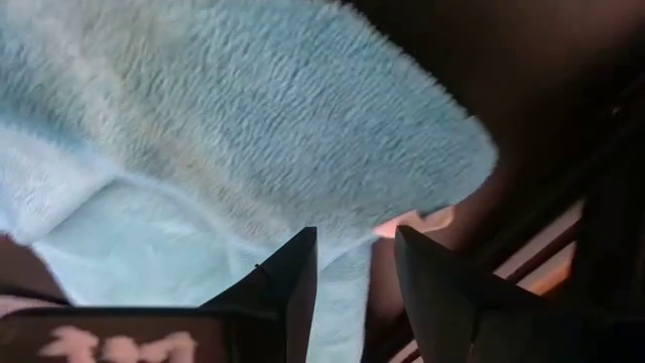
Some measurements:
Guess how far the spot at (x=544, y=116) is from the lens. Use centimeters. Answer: That's 10.7 cm.
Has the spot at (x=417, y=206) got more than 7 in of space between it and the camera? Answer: no
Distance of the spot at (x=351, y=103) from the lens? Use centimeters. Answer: Estimated at 10.4 cm.
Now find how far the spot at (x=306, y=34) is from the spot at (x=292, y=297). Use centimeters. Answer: Roughly 7.3 cm.
